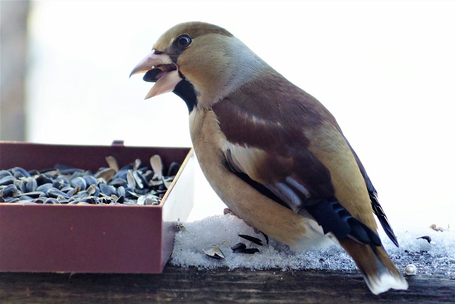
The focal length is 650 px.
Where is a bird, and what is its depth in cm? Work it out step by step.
Pixel: (270, 149)
Edge pixels: (163, 32), (405, 288)
Apparent span = sqrt((405 - 163)**2 + (288 - 32)**2) = 352 px
Physical span ~ 15.2 cm
Distance from the camera = focal length * physical span / apparent span = 650 * 15.2 / 352 = 28.1 cm
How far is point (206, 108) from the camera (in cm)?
29.9
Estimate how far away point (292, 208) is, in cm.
26.4
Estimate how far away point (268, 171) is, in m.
0.270
